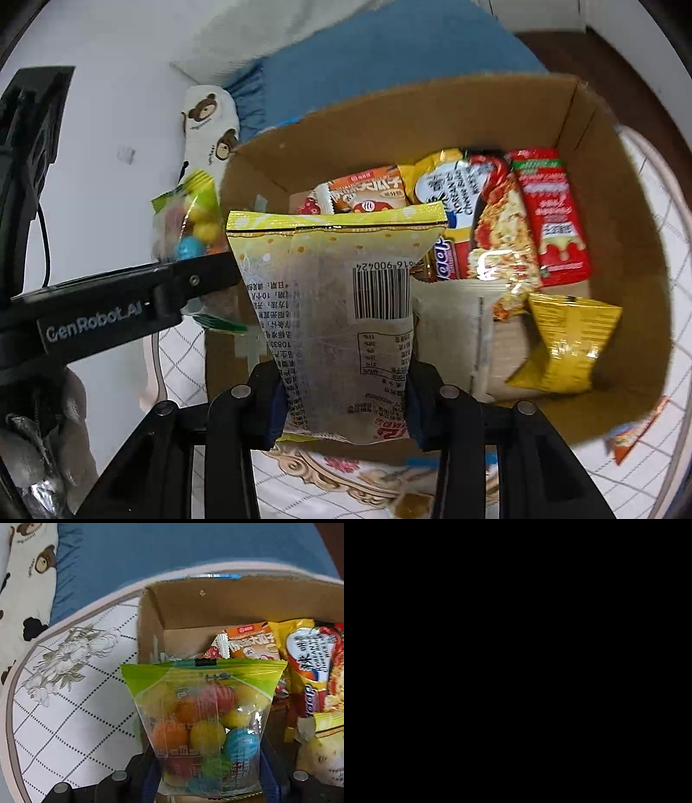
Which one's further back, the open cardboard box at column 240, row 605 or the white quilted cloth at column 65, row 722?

the white quilted cloth

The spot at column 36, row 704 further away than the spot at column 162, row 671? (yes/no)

yes

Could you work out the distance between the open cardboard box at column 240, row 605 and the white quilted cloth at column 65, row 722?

~25.7cm

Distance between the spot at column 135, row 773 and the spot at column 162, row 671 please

~4.5cm

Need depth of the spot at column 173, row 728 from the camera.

~8.7cm

